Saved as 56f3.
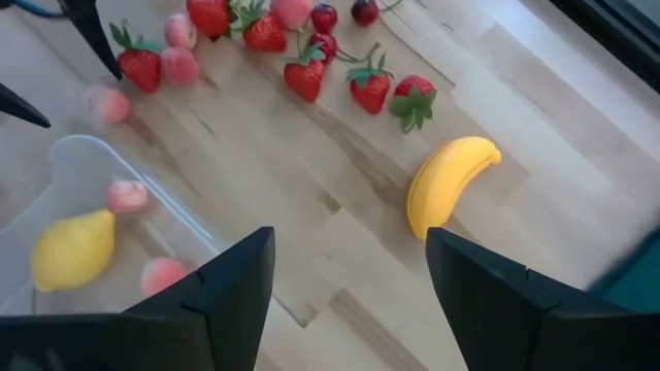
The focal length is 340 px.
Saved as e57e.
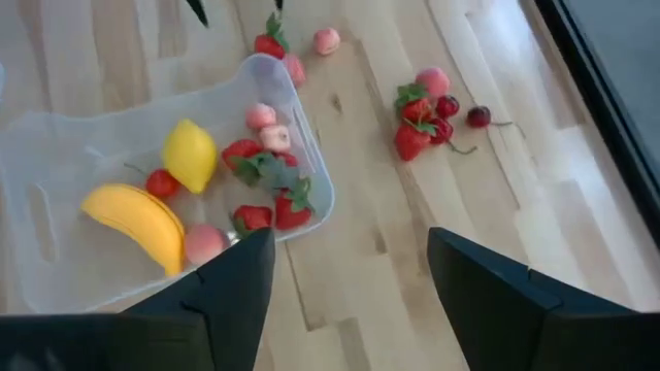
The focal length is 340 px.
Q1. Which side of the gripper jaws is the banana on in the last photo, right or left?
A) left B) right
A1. A

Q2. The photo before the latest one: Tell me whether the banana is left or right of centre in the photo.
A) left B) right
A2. B

